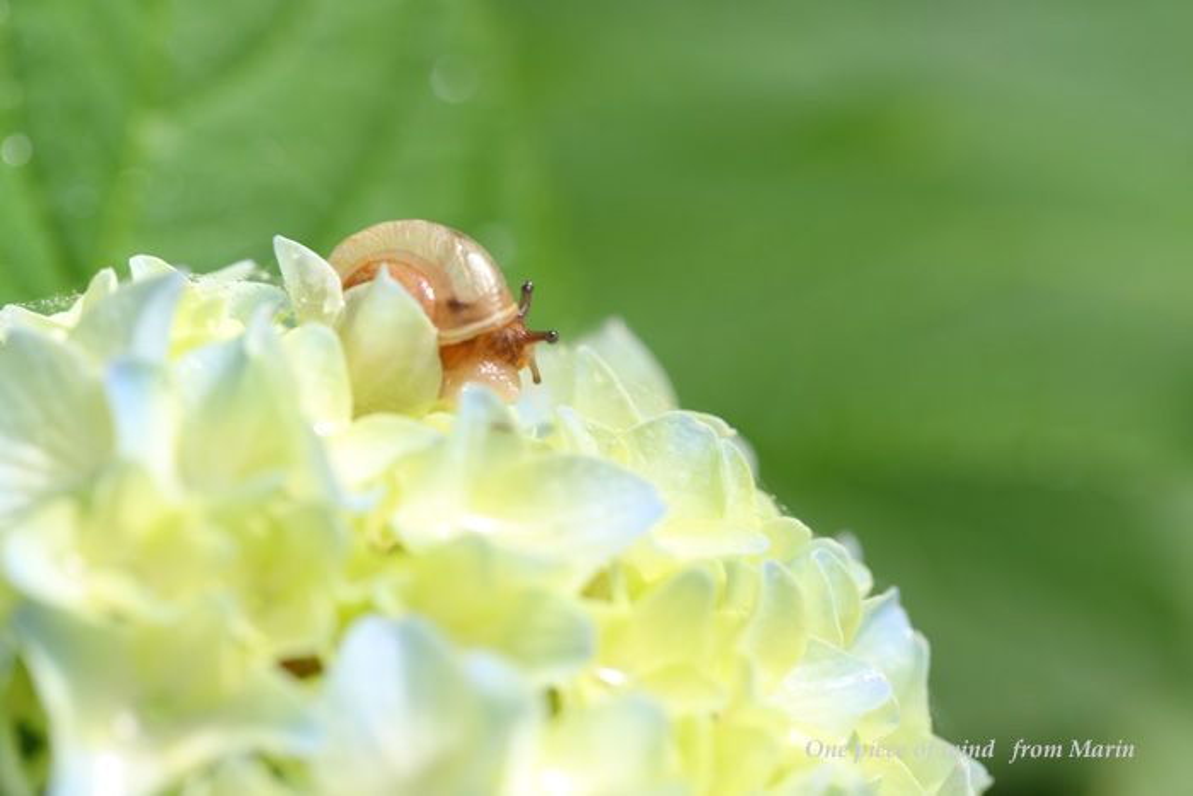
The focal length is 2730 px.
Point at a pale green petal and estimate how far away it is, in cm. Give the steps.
Position in the image: (520, 495)
Opposite edges: (401, 467), (653, 522)
Apparent size = sqrt((653 - 401)**2 + (522 - 467)**2) = 258 px
True size ~ 1.4 cm
Distance from the camera = focal length * true size / apparent size = 2730 * 1.4 / 258 = 14.8 cm
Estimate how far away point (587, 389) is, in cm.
17.0
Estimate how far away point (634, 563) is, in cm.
15.4
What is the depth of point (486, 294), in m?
0.17
